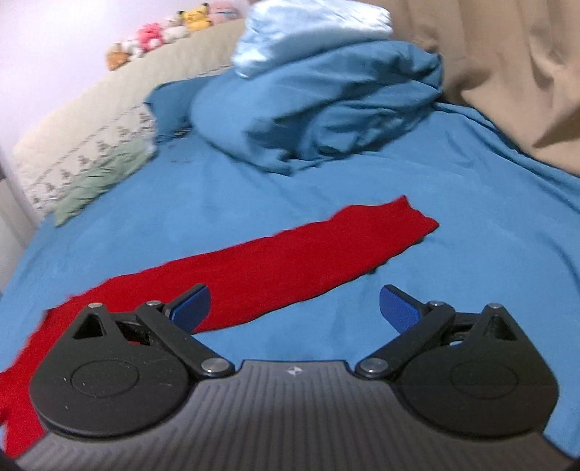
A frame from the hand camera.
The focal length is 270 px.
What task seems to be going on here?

Probably handling or folding the red cloth.

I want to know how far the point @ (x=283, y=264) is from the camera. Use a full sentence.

The point @ (x=283, y=264) has a depth from the camera of 30.7 centimetres.

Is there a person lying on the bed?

No, nobody is on it.

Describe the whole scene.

A gripper with two dark fingers is held over a bed covered with a blue sheet. A long piece of red cloth lies across the sheet, with bunched blue bedding and a pale pillow or bundle behind it. Small plush toys sit along the top of a cream headboard, and a beige curtain hangs at the right.

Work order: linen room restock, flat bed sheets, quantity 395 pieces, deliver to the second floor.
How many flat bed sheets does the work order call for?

The work order calls for 395 pieces.

